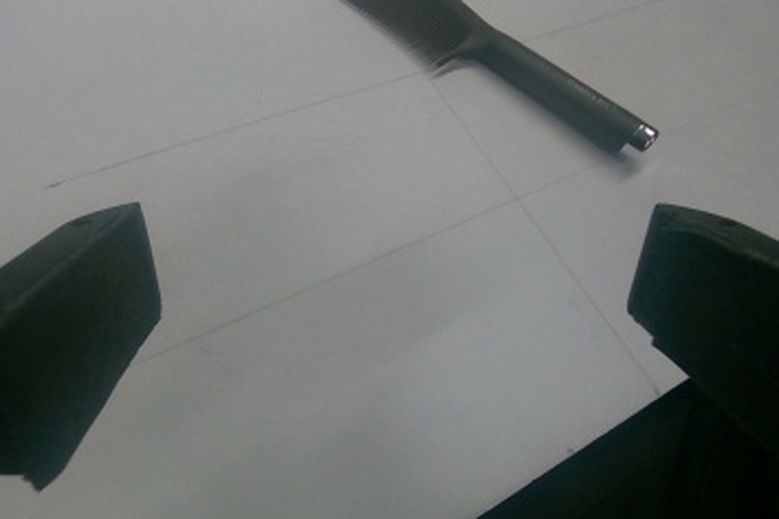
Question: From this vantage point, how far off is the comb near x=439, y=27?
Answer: About 27.6 centimeters from the camera.

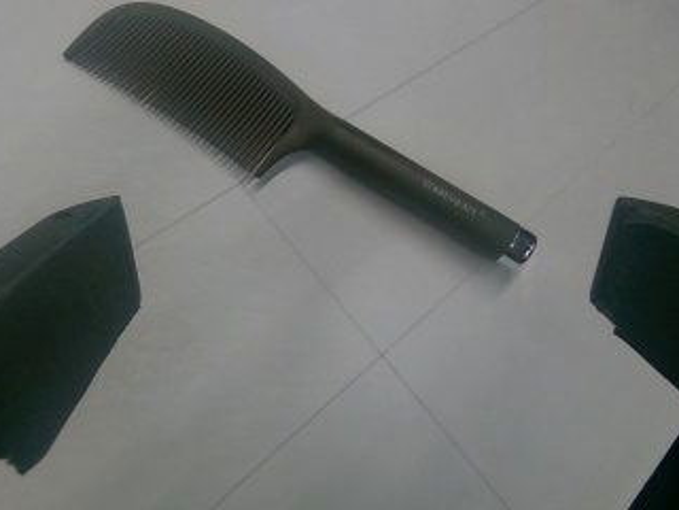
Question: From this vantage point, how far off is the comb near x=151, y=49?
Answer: About 20.5 centimeters from the camera.

